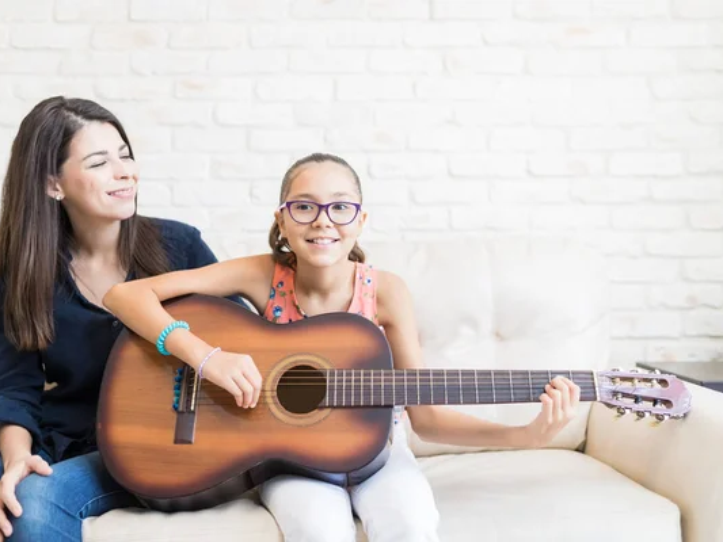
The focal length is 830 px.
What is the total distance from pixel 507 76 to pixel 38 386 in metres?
1.57

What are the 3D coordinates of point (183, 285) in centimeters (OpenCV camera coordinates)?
(-37, 3, 171)

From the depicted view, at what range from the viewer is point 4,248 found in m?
1.82

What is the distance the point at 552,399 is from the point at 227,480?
2.02 ft

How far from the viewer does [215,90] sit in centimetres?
245

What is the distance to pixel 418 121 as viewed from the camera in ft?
8.10

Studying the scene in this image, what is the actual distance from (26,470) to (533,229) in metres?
1.57

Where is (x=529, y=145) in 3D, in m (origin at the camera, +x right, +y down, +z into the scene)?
(0.50, -0.38, 2.48)

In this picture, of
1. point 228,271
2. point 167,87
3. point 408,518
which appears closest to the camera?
point 408,518

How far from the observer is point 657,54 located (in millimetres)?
2480

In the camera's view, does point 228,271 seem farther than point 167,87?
No

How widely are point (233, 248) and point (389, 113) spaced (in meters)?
0.65

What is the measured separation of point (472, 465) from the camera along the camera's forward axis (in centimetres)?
191

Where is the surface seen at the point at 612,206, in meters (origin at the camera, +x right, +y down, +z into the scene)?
(0.76, -0.19, 2.50)

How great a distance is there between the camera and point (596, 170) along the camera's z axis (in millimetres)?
2490

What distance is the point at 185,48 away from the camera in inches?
96.5

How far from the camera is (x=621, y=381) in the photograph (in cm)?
156

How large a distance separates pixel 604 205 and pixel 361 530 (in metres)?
1.40

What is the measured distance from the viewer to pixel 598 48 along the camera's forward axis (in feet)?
8.11

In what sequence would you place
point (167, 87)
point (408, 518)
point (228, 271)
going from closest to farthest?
point (408, 518), point (228, 271), point (167, 87)

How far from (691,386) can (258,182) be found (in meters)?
1.32

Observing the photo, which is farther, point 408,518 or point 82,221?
point 82,221

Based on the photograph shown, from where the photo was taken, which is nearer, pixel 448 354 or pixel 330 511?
pixel 330 511
